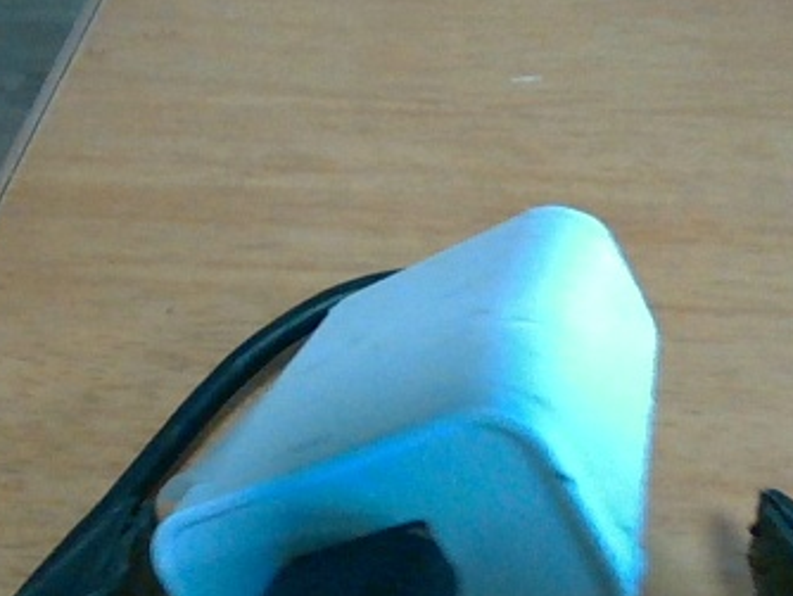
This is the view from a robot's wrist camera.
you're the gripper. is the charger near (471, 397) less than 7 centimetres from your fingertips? Yes.
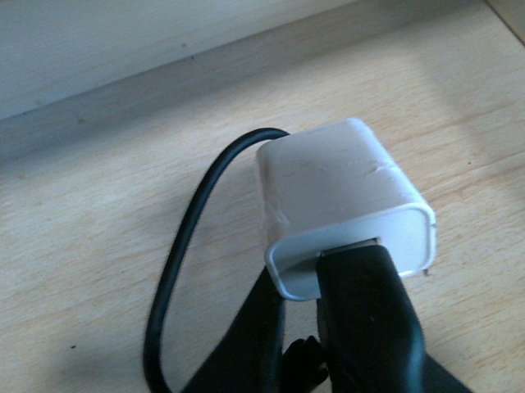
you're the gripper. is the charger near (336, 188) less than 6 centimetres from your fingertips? Yes.
